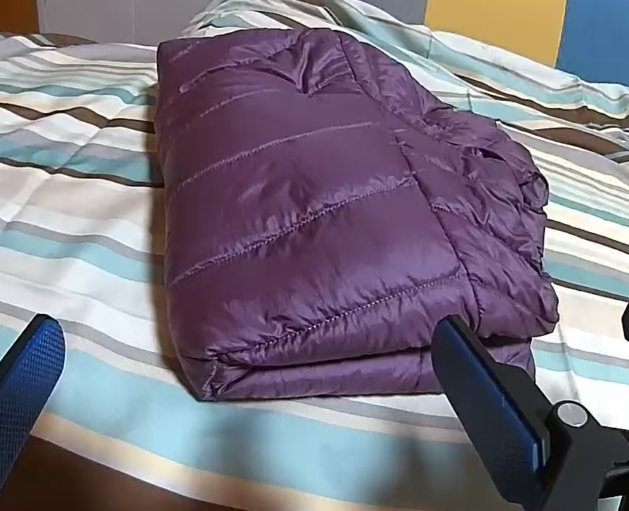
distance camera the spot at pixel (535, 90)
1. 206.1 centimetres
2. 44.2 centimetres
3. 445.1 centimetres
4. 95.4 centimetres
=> 4. 95.4 centimetres
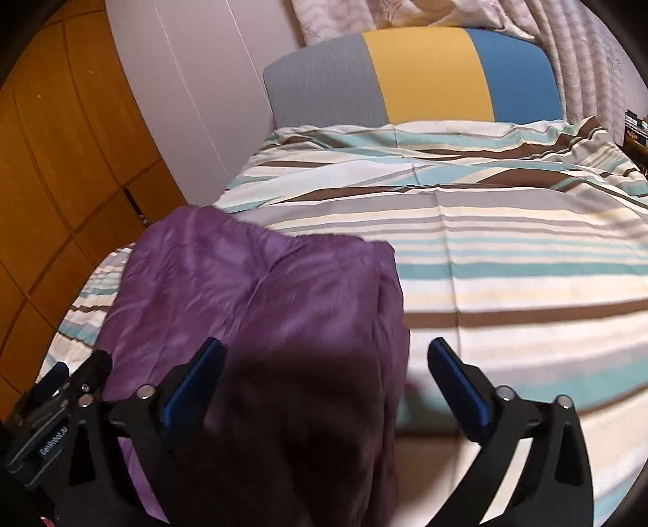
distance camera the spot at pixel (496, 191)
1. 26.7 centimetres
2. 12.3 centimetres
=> 1. 26.7 centimetres
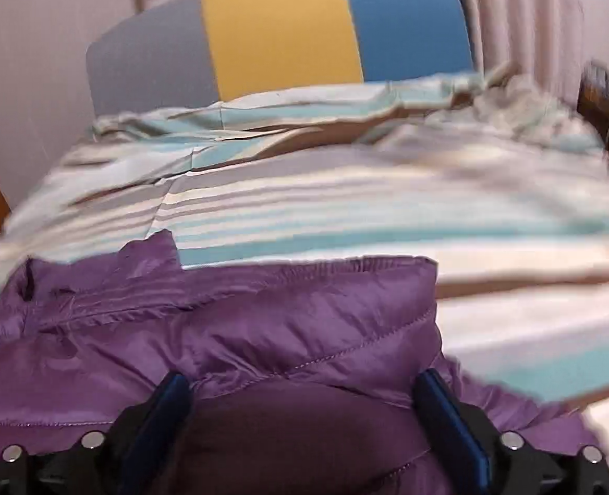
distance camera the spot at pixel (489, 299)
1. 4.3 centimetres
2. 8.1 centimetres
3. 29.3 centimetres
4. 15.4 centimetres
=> 4. 15.4 centimetres
